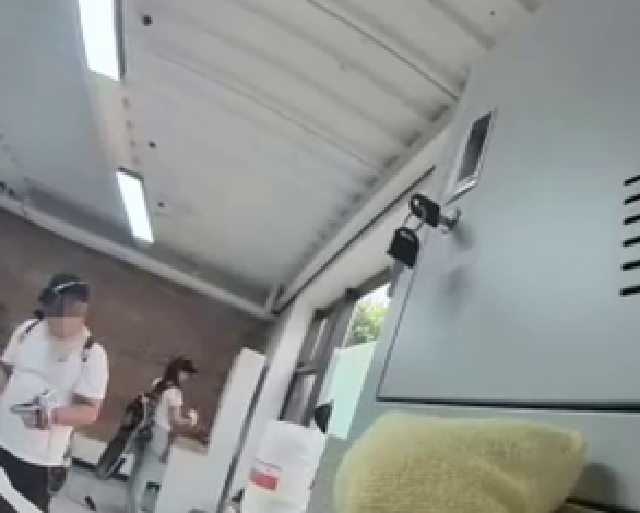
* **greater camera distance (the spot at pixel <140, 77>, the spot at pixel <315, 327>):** The spot at pixel <315, 327>.
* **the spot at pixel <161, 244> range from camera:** 4.8 m.
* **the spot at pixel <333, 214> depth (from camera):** 2.9 m.
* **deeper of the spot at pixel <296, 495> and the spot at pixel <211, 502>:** The spot at pixel <211, 502>.
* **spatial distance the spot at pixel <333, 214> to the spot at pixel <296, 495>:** 2.1 m.
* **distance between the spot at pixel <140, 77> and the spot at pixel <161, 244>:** 2.8 m.
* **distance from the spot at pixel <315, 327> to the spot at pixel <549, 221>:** 3.9 m.
